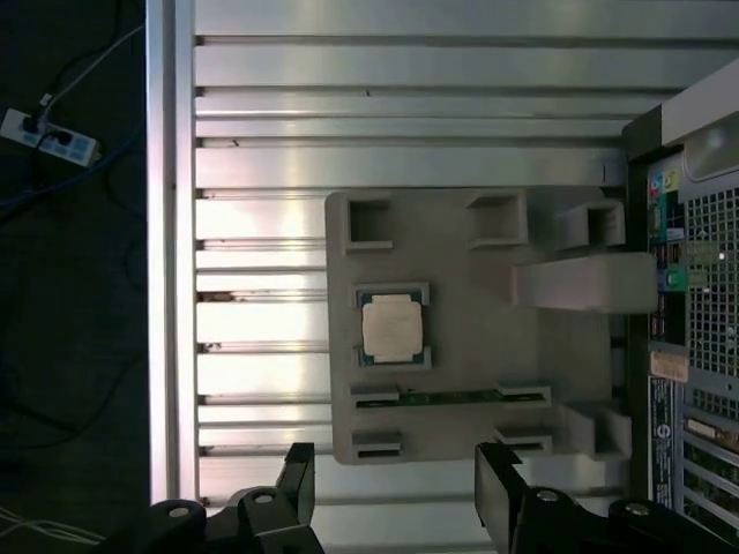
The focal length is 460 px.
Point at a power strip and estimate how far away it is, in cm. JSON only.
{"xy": [81, 150], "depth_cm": 113.5}
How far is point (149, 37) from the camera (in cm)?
34.8
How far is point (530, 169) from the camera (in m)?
0.357
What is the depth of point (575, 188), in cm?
35.3
